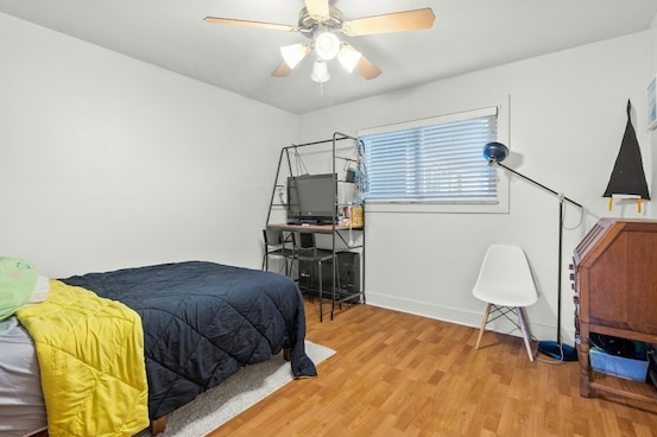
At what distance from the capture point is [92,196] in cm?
258

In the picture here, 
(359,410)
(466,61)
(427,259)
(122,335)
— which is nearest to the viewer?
(122,335)

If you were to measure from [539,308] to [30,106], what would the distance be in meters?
4.13

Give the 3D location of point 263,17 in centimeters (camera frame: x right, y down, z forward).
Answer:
(-42, -132, 206)

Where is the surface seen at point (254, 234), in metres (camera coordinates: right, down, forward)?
(-0.87, 0.19, 3.86)

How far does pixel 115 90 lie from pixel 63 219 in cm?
111

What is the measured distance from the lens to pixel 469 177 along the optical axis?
2.95 meters

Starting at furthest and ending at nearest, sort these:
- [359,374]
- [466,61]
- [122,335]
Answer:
[466,61], [359,374], [122,335]

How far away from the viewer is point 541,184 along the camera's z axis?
2.56m

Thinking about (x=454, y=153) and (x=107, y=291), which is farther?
(x=454, y=153)

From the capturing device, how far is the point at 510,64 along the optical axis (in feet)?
8.82

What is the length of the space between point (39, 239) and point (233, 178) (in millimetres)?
1715

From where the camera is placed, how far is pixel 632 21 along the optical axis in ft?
6.65

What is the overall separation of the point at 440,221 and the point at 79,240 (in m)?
3.08

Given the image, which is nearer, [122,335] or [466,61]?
[122,335]

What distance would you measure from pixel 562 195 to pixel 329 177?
7.28 feet

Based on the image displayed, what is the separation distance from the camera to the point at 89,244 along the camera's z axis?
2573 mm

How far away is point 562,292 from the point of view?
2.50m

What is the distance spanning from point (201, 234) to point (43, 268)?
1230 mm

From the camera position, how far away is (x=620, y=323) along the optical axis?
176cm

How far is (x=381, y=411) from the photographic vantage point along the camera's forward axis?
1794mm

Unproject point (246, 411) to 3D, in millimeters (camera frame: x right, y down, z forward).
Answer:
(-449, 1067, 1823)
